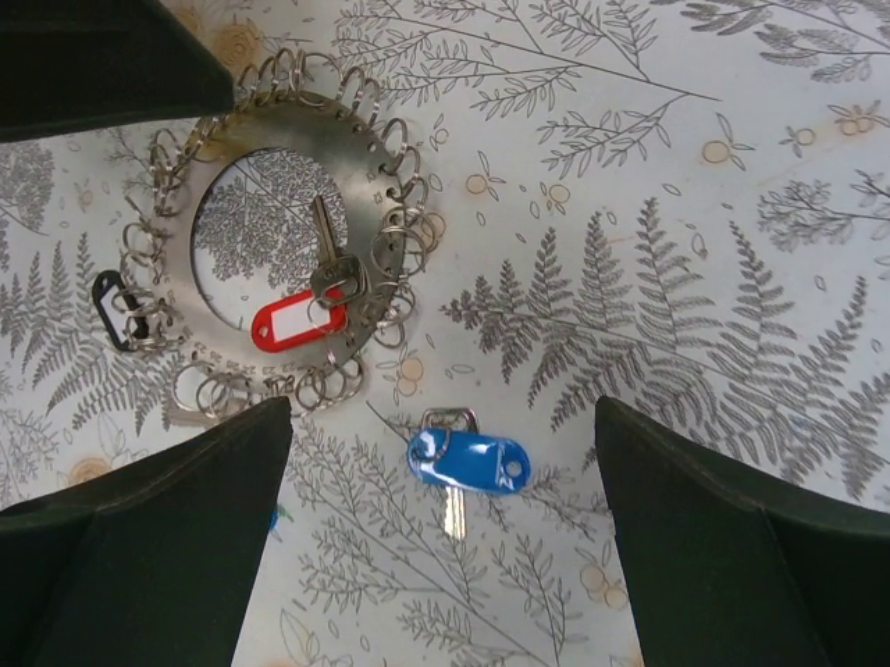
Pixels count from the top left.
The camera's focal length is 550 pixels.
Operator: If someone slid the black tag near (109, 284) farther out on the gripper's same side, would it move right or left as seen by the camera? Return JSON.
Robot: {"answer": "left"}
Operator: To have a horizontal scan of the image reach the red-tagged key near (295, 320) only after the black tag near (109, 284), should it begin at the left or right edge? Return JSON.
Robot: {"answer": "left"}
